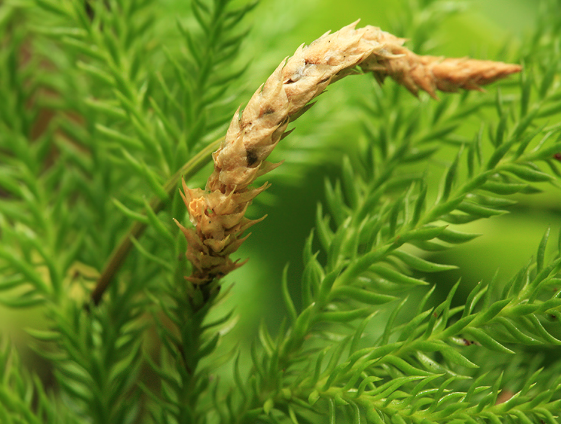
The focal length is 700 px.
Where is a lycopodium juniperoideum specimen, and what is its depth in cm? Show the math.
Location: (286, 108)
Edges: (178, 223), (405, 48)
Size in pixels = √((405 - 178)² + (223 - 48)²) = 287 px
Physical size ≈ 2.7 cm
Distance = focal length · physical size / size in pixels = 700 · 2.7 / 287 = 6.6 cm
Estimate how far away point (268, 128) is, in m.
0.06
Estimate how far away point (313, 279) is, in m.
0.08
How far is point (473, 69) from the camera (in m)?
0.07
